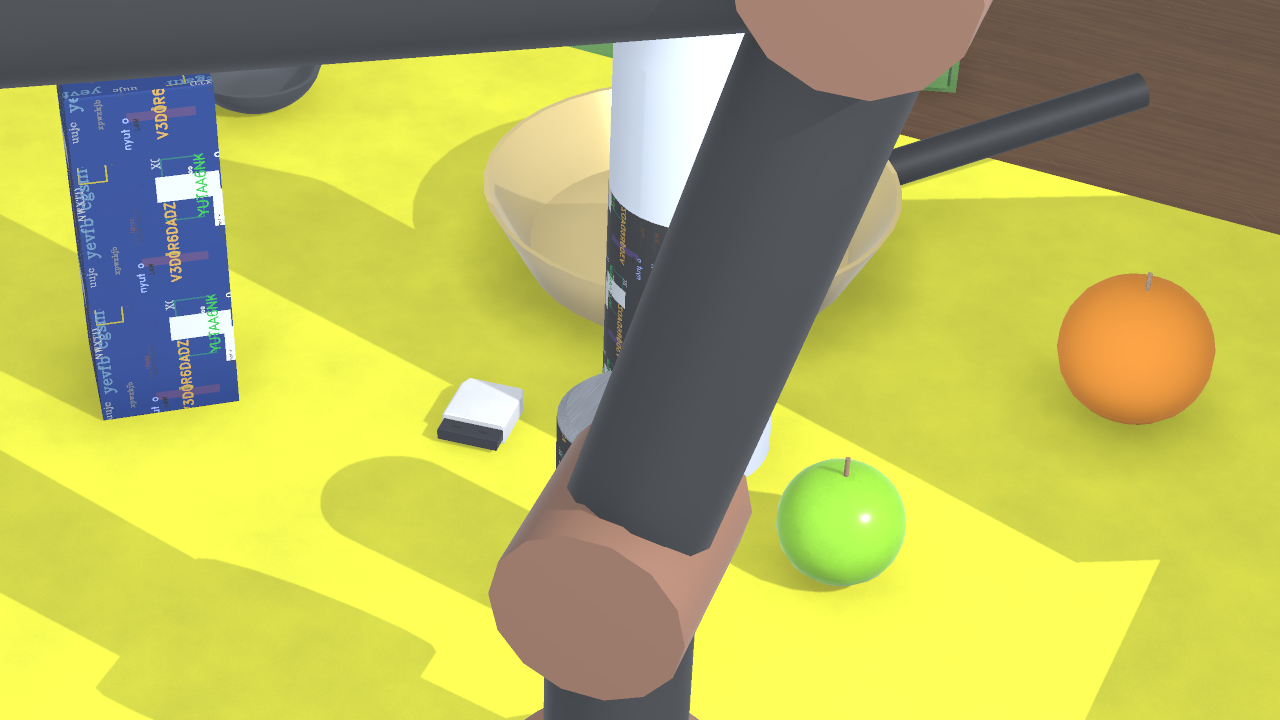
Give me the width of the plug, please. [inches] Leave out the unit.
1.5
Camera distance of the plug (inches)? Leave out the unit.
47.1
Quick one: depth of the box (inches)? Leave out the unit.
45.2
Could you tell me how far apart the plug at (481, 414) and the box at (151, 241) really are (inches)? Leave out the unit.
7.4
